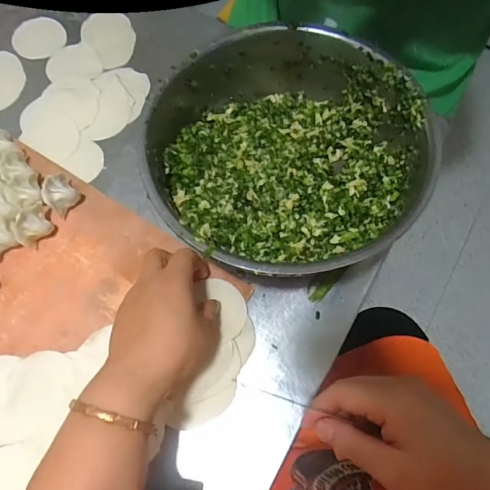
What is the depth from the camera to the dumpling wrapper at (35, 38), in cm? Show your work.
Edge pixels: (11, 38), (66, 38)
True size across the line of sight ~ 7.7 cm
Size in pixels = 66 - 11 = 55 px
Focal length ~ 410 px
Depth = focal length * true size / size in pixels = 410 * 7.7 / 55 = 57.4 cm
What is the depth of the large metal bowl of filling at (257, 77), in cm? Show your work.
Edge pixels: (143, 149), (441, 149)
True size across the line of sight ~ 30.8 cm
Size in pixels = 441 - 143 = 298 px
Depth = focal length * true size / size in pixels = 410 * 30.8 / 298 = 42.4 cm
